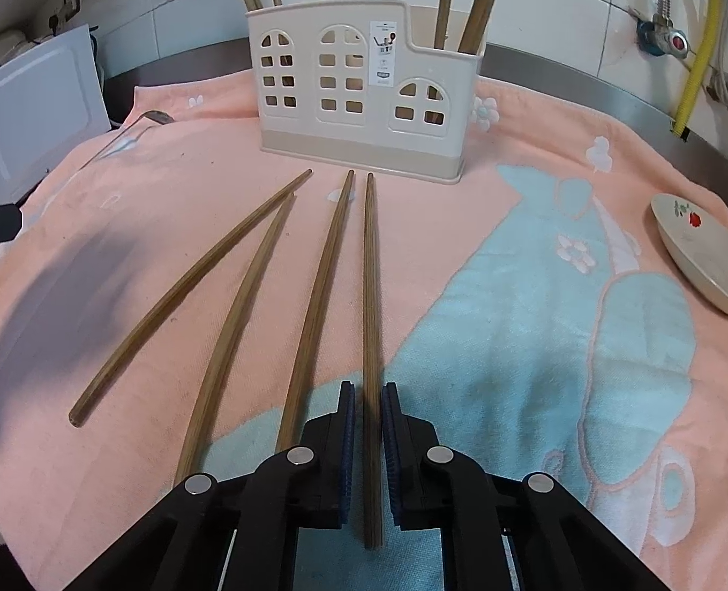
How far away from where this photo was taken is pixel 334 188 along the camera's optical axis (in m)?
0.23

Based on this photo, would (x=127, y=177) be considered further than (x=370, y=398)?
Yes

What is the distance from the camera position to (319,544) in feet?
0.29

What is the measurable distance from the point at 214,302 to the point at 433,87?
20.0 centimetres

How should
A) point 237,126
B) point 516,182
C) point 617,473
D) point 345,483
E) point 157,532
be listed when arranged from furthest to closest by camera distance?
point 237,126, point 516,182, point 617,473, point 345,483, point 157,532

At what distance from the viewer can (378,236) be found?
0.20 m

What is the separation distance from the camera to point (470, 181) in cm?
25.4

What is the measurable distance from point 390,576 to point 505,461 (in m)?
0.06

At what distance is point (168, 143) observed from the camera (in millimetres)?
328

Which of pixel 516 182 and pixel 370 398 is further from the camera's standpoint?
pixel 516 182

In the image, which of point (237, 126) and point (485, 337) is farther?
point (237, 126)

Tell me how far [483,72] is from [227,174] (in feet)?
0.94

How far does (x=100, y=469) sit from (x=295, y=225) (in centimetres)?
17.6

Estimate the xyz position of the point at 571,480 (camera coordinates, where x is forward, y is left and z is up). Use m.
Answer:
(0.099, -0.085, -0.074)

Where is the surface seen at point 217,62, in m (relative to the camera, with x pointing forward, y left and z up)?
(0.356, 0.211, 0.342)

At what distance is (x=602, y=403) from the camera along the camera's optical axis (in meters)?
0.12

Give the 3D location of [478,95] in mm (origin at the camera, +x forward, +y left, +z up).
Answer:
(300, -125, 222)

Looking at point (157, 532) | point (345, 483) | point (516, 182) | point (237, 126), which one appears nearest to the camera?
point (157, 532)

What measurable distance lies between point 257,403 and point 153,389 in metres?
0.05

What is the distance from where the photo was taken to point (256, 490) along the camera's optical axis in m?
0.06

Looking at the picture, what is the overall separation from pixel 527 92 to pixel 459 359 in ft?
1.03

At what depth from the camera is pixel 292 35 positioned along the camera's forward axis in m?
0.19

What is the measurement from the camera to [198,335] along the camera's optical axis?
145 millimetres
